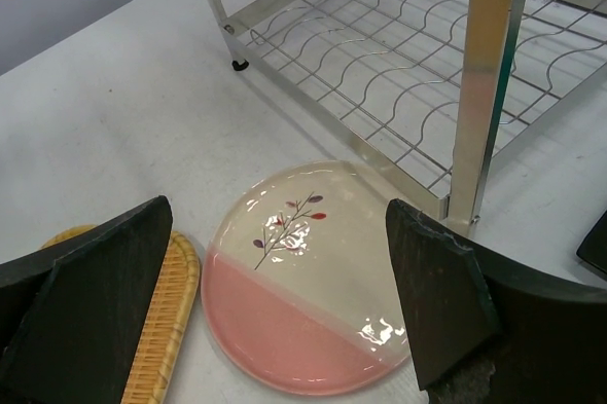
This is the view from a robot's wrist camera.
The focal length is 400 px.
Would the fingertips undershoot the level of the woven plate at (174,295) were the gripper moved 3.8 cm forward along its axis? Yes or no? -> Yes.
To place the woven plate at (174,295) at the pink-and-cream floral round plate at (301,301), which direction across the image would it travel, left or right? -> Right.
